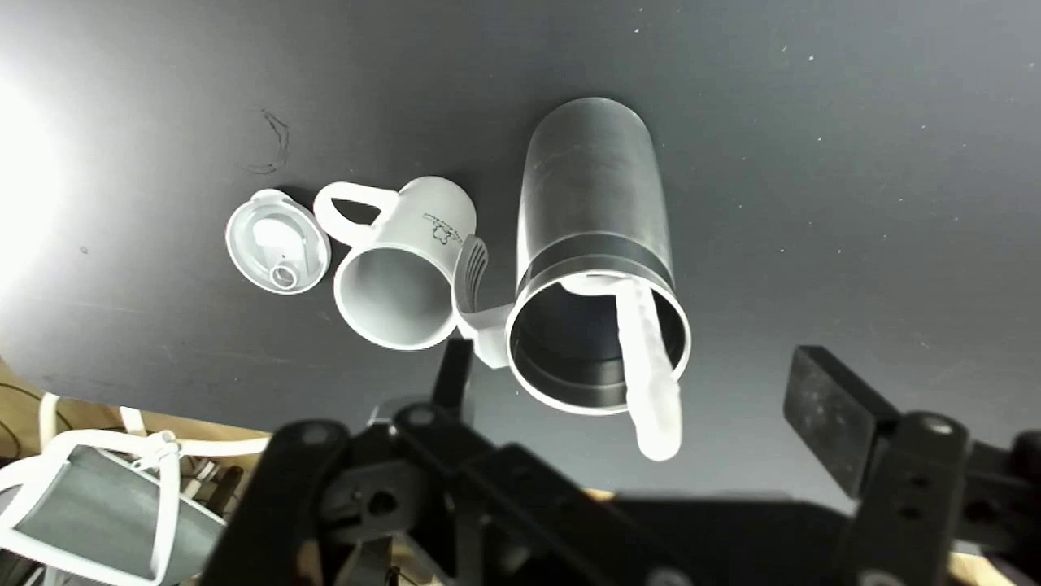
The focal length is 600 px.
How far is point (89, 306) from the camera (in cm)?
58.3
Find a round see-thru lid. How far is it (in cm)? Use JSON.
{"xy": [276, 241], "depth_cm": 50.8}
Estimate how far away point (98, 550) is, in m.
1.161
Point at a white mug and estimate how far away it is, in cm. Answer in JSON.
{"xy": [392, 282], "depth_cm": 44.4}
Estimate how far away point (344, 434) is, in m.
0.110
